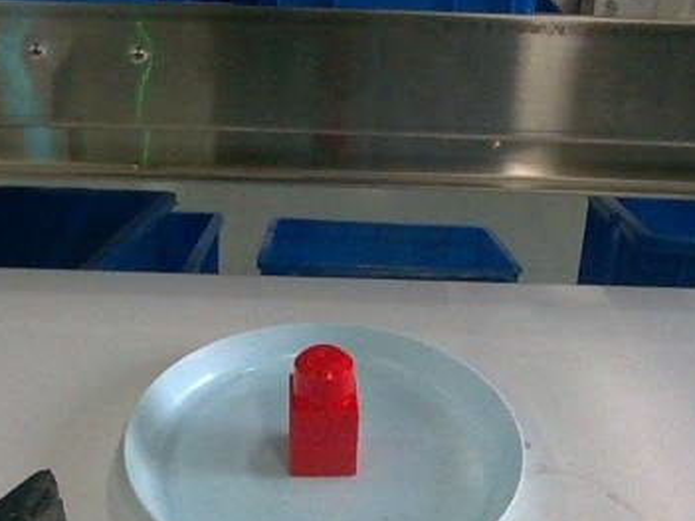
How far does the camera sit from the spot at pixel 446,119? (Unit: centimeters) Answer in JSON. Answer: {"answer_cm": 45.7}
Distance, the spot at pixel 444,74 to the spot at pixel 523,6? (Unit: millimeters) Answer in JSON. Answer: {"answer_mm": 538}
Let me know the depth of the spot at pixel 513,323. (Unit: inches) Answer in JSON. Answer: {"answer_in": 19.6}
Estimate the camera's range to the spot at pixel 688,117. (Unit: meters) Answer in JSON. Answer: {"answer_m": 0.466}
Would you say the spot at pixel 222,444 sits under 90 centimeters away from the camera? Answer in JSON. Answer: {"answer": true}
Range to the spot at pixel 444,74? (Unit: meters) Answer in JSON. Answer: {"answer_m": 0.448}
